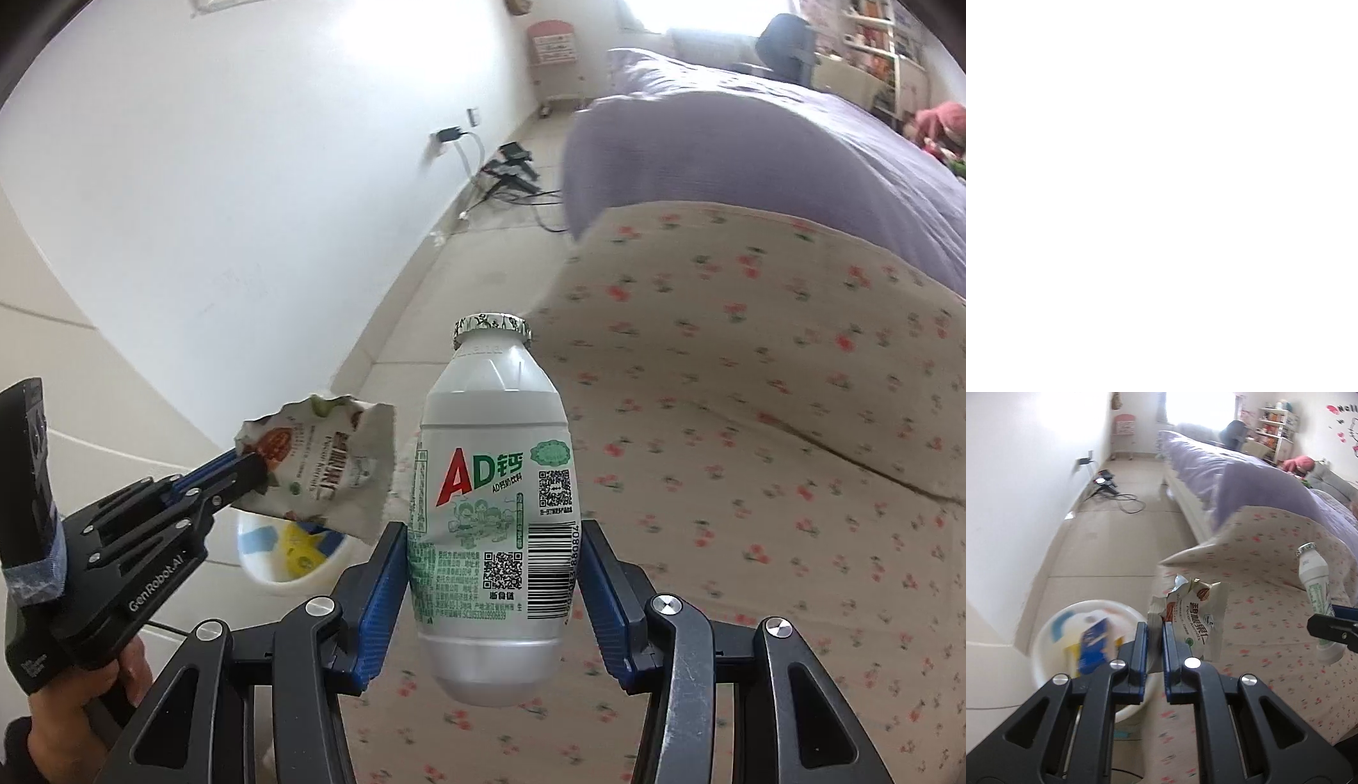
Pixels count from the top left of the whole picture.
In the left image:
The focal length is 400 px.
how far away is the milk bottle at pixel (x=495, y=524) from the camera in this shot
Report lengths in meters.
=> The camera is 0.094 meters from the milk bottle at pixel (x=495, y=524).
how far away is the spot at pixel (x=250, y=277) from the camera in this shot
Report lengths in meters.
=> The camera is 0.577 meters from the spot at pixel (x=250, y=277).
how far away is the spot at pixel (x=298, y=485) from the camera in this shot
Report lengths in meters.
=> The camera is 0.187 meters from the spot at pixel (x=298, y=485).
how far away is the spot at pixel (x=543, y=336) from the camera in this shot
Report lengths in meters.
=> The camera is 0.303 meters from the spot at pixel (x=543, y=336).
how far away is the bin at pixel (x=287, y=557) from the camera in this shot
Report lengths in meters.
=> The camera is 0.348 meters from the bin at pixel (x=287, y=557).
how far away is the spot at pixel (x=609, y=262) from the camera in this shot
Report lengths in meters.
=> The camera is 0.236 meters from the spot at pixel (x=609, y=262).
